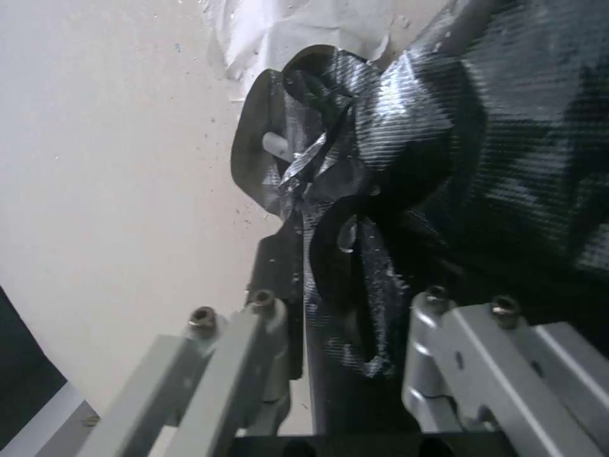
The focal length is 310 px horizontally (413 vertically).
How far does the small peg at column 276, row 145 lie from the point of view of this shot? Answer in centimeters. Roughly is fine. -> 11 cm
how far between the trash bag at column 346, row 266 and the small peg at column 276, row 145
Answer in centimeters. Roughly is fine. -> 4 cm
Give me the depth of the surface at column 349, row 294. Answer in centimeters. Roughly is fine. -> 11 cm
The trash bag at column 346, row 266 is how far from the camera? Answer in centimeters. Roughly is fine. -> 11 cm
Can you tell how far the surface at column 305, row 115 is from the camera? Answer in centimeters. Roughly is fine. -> 10 cm
